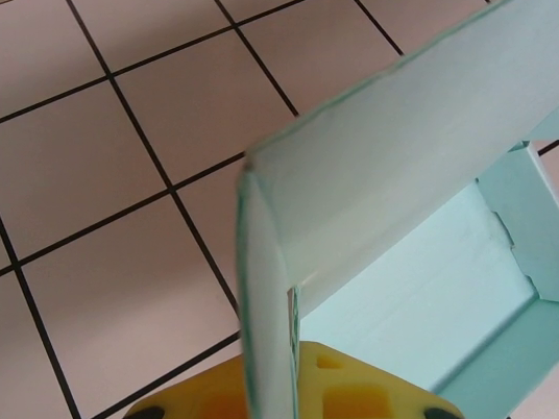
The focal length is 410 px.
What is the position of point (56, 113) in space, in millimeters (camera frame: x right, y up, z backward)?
(-151, 65, -279)

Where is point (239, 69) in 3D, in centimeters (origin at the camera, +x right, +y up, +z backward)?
(-2.9, 10.2, -30.1)

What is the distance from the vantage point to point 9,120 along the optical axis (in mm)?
275

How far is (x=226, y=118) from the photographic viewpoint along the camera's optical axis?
0.937 feet

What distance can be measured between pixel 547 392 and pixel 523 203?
11.0cm

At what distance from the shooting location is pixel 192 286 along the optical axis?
243 mm

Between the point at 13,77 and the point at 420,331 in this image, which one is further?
the point at 13,77

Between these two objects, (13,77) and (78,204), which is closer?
(78,204)

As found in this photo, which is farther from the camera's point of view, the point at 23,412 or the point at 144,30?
the point at 144,30

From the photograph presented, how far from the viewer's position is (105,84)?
290 millimetres

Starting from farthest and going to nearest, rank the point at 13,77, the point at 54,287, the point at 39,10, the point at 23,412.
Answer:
the point at 39,10, the point at 13,77, the point at 54,287, the point at 23,412

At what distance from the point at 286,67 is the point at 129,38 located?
0.386ft

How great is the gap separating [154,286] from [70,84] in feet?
0.517

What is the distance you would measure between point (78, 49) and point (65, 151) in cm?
8.4

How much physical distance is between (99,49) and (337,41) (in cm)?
17.6

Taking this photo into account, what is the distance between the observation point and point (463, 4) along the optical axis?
1.107ft

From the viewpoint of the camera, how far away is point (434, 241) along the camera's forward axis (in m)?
0.239

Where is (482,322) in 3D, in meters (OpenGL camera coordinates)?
(0.118, -0.066, -0.237)

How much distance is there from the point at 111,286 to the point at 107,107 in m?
0.124

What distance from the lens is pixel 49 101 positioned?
0.932ft

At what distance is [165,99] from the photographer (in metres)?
0.288

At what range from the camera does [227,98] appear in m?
0.291

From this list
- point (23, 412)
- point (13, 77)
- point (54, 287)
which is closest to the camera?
point (23, 412)
